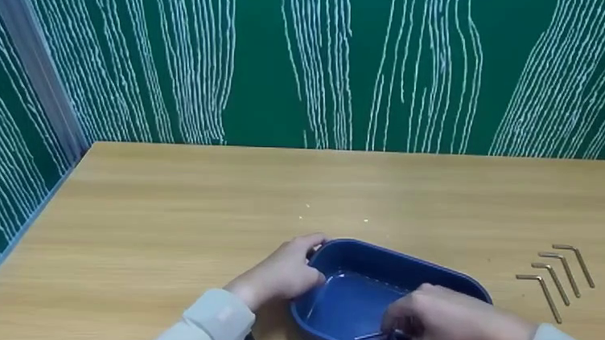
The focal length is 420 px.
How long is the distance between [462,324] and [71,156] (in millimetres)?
843

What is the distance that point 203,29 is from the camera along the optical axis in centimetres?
76.9

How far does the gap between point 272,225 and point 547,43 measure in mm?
573

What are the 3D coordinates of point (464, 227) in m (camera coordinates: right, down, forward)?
(0.281, 0.099, 0.719)

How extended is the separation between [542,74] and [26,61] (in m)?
0.939

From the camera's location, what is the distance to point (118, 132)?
36.27 inches

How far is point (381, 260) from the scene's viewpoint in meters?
0.591

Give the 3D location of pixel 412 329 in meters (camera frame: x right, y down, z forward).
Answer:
(0.142, 0.205, 0.531)

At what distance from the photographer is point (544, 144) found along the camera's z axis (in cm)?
87.2

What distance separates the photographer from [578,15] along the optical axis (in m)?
0.705

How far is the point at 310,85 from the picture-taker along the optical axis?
0.820 m

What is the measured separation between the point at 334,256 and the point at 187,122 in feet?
1.512

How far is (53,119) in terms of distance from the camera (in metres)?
0.870

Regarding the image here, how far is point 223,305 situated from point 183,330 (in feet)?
0.161

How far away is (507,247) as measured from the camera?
0.685m

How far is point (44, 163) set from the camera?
87.1cm

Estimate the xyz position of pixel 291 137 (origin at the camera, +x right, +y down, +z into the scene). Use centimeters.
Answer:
(-2.3, -6.7, 89.8)
